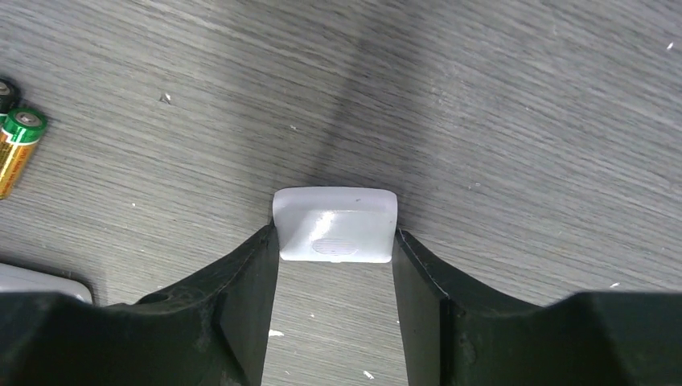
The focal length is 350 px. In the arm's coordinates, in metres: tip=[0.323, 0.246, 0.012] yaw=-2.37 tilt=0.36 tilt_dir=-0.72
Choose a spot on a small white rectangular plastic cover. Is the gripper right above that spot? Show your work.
Small white rectangular plastic cover: at (334, 221)
Going straight down, the gripper lands at: (335, 233)
Error right in the picture ~ 0.001 m
Error up in the picture ~ 0.013 m
Picture right, in the arm's axes = (cos(yaw), sin(yaw)) = (cos(-2.37), sin(-2.37)) = (-0.717, -0.697)
Picture up, in the arm's axes = (-sin(yaw), cos(yaw)) = (0.697, -0.717)
Move = error right * picture right + error up * picture up = 0.001 * (-0.717, -0.697) + 0.013 * (0.697, -0.717) = (0.008, -0.010) m
Goal = tip + move = (0.323, 0.246) + (0.008, -0.010) = (0.331, 0.236) m
Distance to move = sqrt(0.008**2 + (-0.010)**2) = 0.013 m
Lined up (within 0.02 m)? 0.013 < 0.02, so yes
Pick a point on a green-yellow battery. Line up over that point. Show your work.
Green-yellow battery: at (24, 126)
Going straight down, the gripper lands at: (335, 233)
Error right in the picture ~ -0.106 m
Error up in the picture ~ 0.050 m
Picture right, in the arm's axes = (cos(yaw), sin(yaw)) = (cos(-2.37), sin(-2.37)) = (-0.717, -0.697)
Picture up, in the arm's axes = (-sin(yaw), cos(yaw)) = (0.697, -0.717)
Move = error right * picture right + error up * picture up = -0.106 * (-0.717, -0.697) + 0.050 * (0.697, -0.717) = (0.111, 0.038) m
Goal = tip + move = (0.323, 0.246) + (0.111, 0.038) = (0.434, 0.284) m
Distance to move = sqrt(0.111**2 + 0.038**2) = 0.117 m
Lined up before the move (within 0.02 m)? 0.117 >= 0.02, so no
